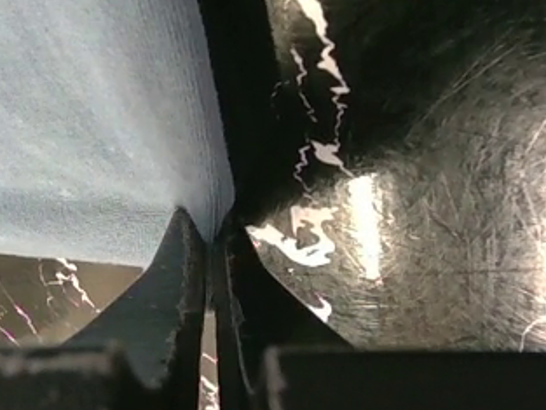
> What's farther from the viewpoint: the spot at pixel (39, 56) or the spot at pixel (414, 89)? Return JSON.
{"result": "spot at pixel (39, 56)"}
> Work out whether the spot at pixel (438, 32) or the spot at pixel (531, 337) is the more distant one. Return JSON.
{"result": "spot at pixel (531, 337)"}
> How far from the camera would you say the spot at pixel (518, 314) is? [centimeters] Roughly is fine. Return JSON.
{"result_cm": 14}
